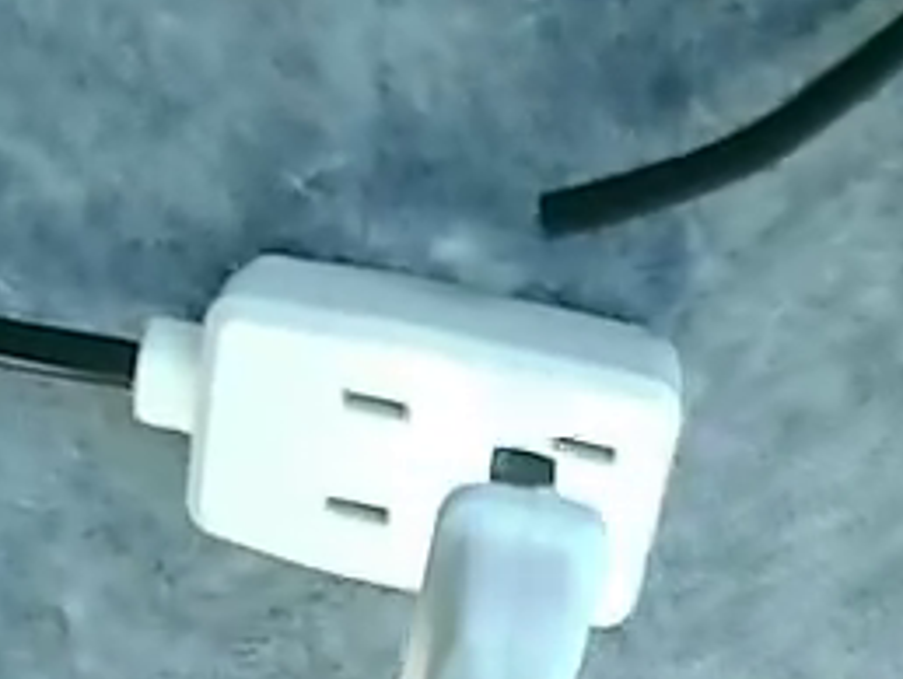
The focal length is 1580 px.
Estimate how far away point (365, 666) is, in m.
0.21
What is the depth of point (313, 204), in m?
0.18
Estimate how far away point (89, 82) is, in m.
0.18
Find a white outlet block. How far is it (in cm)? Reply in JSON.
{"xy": [337, 393], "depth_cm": 17.2}
